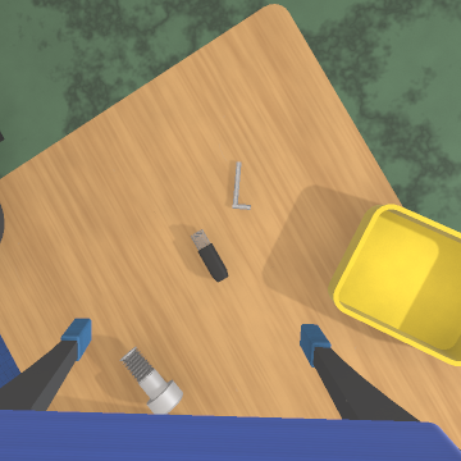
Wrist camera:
the hex key side relative to gripper (left/right) - Right
the bolt located at (153, 383) from fingertips, gripper axes - 3.9 cm left / 13.2 cm down / 19.5 cm forward
gripper aim correction toward the spot at pixel (206, 398) - 0.8 cm right / 15.5 cm down
